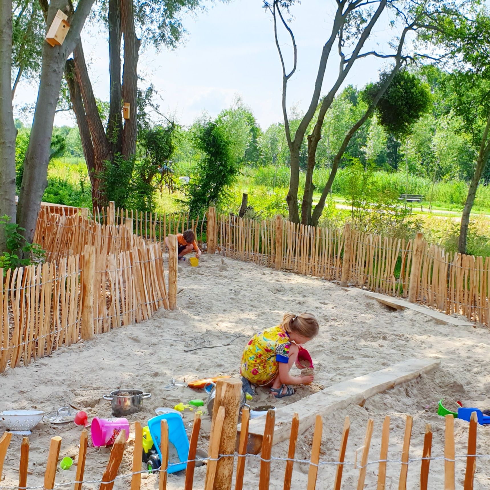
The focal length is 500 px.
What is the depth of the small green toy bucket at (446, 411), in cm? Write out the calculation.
Edge pixels: (438, 401), (456, 417)
Physical span ≈ 18.3 cm
Span in the image = √((456 - 438)² + (417 - 401)²) = 24 px
Distance from the camera = focal length · physical span / span in the image = 500 · 18.3 / 24 = 381.2 cm
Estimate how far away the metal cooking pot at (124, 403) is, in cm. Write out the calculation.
Edge pixels: (111, 406), (150, 394)
Physical span ≈ 29.7 cm
Span in the image = √((150 - 111)² + (406 - 394)²) = 41 px
Distance from the camera = focal length · physical span / span in the image = 500 · 29.7 / 41 = 362.2 cm
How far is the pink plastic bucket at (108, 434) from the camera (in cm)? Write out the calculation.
Edge pixels: (91, 432), (129, 432)
Physical span ≈ 24.0 cm
Span in the image = 129 - 91 = 38 px
Distance from the camera = focal length · physical span / span in the image = 500 · 24.0 / 38 = 315.8 cm
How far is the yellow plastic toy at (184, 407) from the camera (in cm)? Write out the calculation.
Edge pixels: (174, 405), (192, 409)
Physical span ≈ 13.6 cm
Span in the image = √((192 - 174)² + (409 - 405)²) = 18 px
Distance from the camera = focal length · physical span / span in the image = 500 · 13.6 / 18 = 377.8 cm
